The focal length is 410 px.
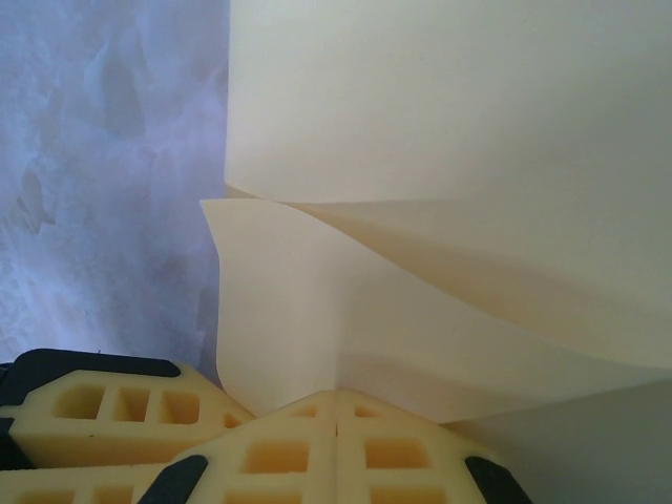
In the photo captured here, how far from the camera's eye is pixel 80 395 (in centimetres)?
9.8

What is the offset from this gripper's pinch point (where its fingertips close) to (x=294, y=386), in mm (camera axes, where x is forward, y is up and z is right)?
(5, 4, -11)

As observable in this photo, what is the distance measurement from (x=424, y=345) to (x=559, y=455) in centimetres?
2.7

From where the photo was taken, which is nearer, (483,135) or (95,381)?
(483,135)

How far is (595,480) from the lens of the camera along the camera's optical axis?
63mm

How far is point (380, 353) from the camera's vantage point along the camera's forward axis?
80 millimetres

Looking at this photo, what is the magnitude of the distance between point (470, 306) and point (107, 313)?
15.1cm

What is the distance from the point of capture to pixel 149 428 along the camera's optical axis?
0.092 m

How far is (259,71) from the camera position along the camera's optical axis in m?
0.084

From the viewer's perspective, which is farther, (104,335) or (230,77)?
(104,335)

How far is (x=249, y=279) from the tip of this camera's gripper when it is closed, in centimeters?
3.8

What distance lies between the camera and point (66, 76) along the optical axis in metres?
0.136

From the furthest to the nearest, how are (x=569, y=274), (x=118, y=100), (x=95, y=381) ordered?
(x=118, y=100)
(x=95, y=381)
(x=569, y=274)

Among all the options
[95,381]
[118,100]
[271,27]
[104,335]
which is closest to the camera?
[271,27]

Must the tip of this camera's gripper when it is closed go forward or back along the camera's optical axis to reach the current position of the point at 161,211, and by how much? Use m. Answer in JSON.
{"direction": "forward", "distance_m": 0.027}

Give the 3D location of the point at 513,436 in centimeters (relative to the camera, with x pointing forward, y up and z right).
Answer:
(6.9, -3.0, 3.0)

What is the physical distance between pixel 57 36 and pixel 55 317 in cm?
13.9

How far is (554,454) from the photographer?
0.066m

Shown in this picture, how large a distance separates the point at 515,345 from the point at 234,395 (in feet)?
0.264

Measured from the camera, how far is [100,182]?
140 millimetres

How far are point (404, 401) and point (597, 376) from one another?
0.034m

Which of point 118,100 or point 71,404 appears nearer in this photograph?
point 71,404

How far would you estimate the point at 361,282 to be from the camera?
7.9 cm

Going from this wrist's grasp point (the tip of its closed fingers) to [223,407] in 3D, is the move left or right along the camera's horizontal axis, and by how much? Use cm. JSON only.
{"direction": "left", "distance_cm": 3.0}

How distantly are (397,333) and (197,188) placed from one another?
0.064m

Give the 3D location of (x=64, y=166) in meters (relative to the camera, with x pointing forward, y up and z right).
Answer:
(0.155, 0.034, -0.103)

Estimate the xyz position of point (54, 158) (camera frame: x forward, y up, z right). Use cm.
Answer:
(15.9, 3.8, -11.0)
